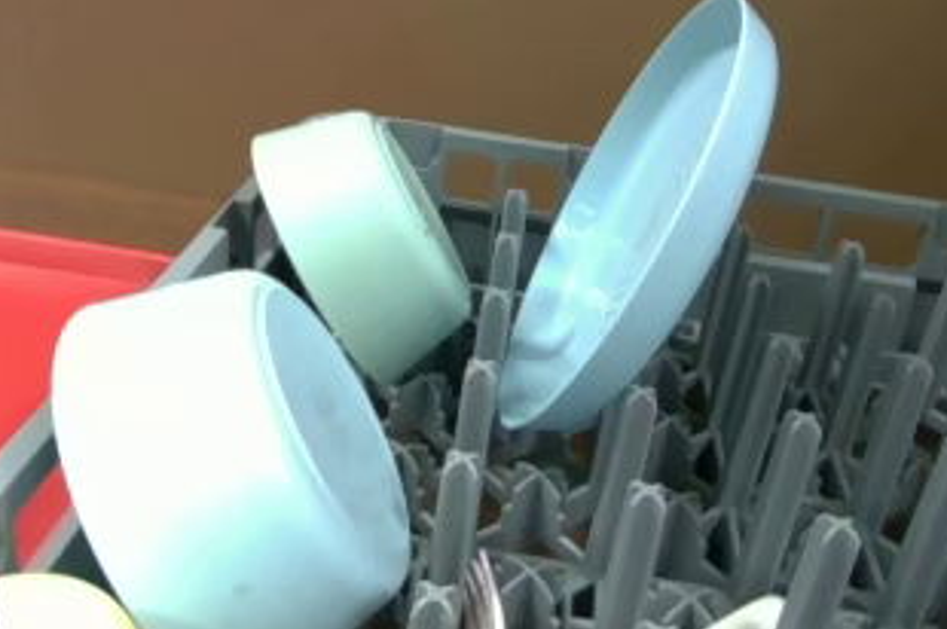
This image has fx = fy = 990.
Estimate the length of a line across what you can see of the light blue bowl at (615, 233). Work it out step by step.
True size ≈ 14.9 cm
Opposite edges: (529, 428), (756, 20)
Size in the image = √((756 - 529)² + (428 - 20)²) = 467 px
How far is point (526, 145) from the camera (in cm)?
49.6
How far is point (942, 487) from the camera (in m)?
0.322
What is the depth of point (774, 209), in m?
0.523
